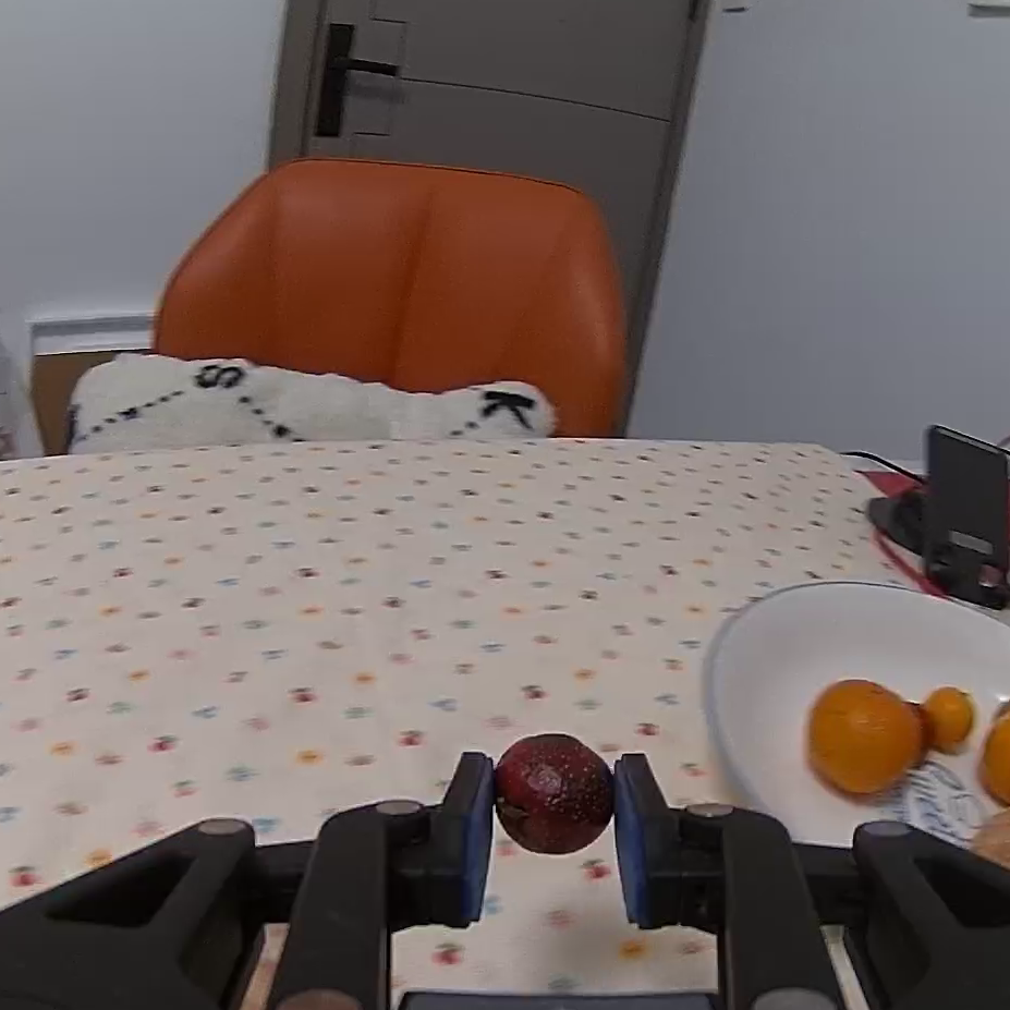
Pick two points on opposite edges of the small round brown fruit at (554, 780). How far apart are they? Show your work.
True size ≈ 2.3 cm
Edge pixels: (554, 733), (554, 853)
Size in pixels = 853 − 733 = 120 px
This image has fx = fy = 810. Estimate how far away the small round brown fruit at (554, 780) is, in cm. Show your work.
Depth = focal length × true size ÷ size in pixels = 810 × 2.3 ÷ 120 = 15.5 cm
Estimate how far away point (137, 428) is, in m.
0.66
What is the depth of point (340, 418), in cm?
70.4
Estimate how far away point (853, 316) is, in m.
1.22
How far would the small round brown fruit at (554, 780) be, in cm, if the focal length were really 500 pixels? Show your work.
Depth = focal length × true size ÷ size in pixels = 500 × 2.3 ÷ 120 = 9.6 cm
